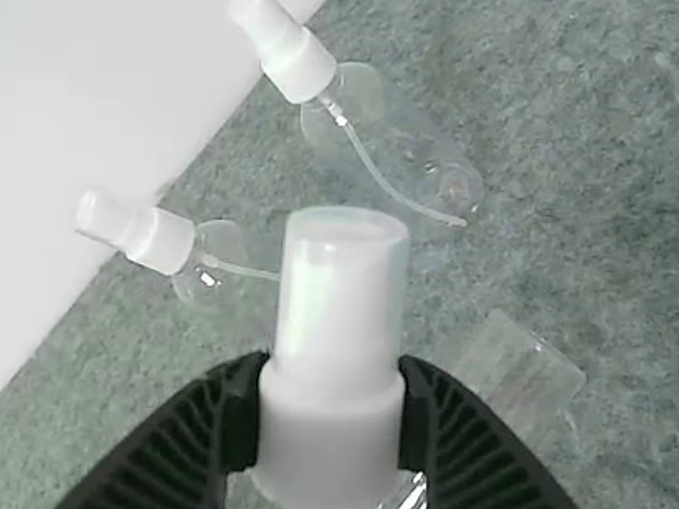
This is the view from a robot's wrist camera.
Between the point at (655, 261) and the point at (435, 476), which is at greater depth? My answer is the point at (655, 261).
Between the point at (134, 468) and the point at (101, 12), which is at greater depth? My answer is the point at (101, 12).
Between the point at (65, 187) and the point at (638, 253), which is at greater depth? My answer is the point at (65, 187).
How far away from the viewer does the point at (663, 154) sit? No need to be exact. The camera is 263 millimetres from the point at (663, 154).
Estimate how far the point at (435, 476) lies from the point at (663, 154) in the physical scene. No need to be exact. Close to 201 millimetres.
